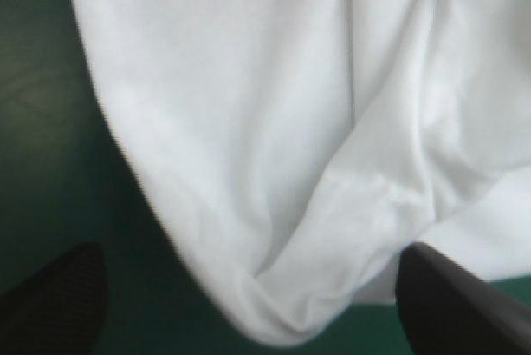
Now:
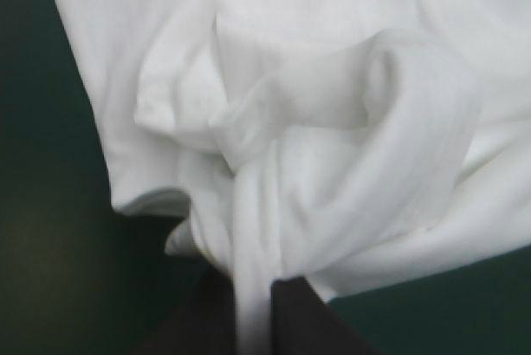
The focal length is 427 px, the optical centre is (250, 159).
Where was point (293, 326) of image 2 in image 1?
on the gripper
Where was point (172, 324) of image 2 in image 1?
on the gripper
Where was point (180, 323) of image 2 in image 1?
on the gripper
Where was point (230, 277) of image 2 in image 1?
on the gripper
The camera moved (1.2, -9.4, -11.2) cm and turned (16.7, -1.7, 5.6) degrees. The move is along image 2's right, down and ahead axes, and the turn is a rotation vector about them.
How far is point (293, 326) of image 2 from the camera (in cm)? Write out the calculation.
Same point in image 1: it moves with the camera, so can't triangulate
Depth by eye: about 7.5 cm
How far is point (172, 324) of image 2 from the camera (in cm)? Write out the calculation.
Same point in image 1: it moves with the camera, so can't triangulate
Depth by eye: about 7.7 cm
